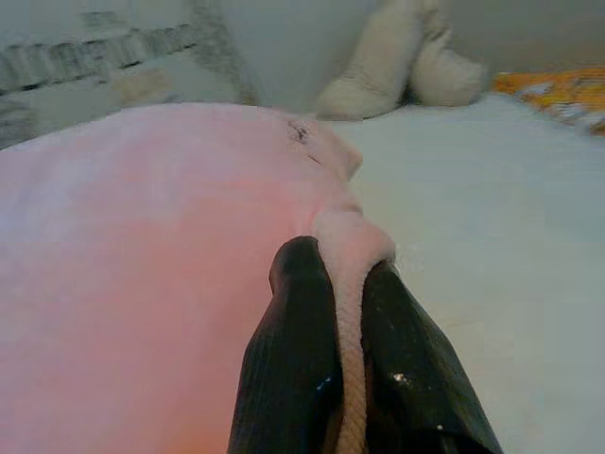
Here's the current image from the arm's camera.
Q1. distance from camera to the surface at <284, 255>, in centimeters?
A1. 8.2 centimeters.

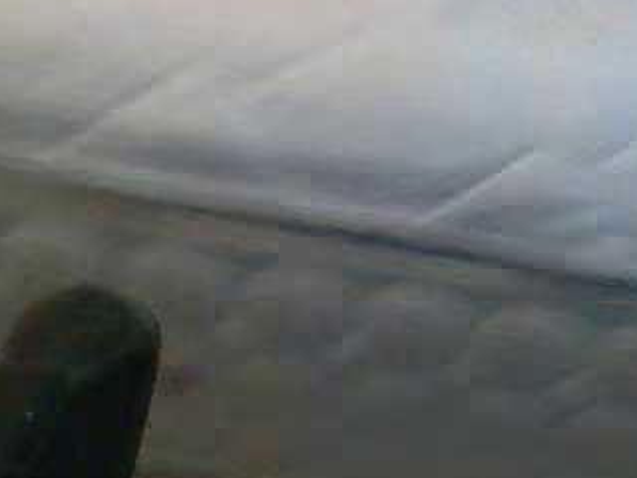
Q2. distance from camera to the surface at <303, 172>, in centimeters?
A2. 43.6 centimeters.

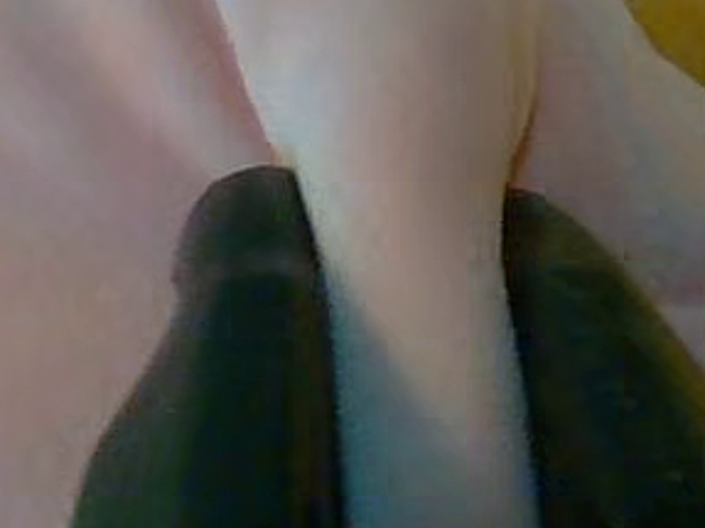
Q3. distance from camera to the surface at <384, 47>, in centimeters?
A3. 9.4 centimeters.

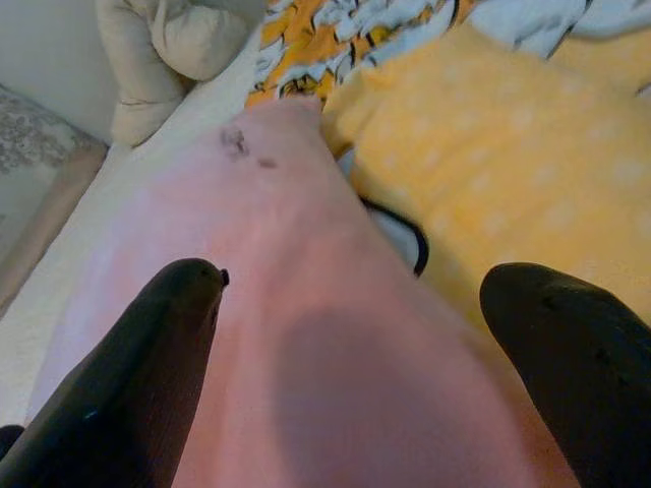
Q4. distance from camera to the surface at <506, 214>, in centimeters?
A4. 18.1 centimeters.

